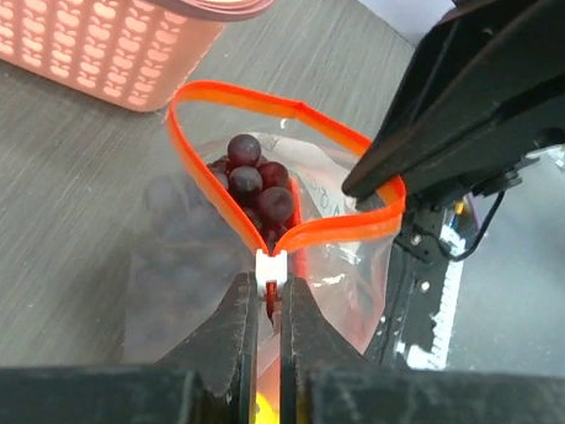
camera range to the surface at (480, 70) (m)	0.153
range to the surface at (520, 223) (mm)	697
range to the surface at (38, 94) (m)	0.413
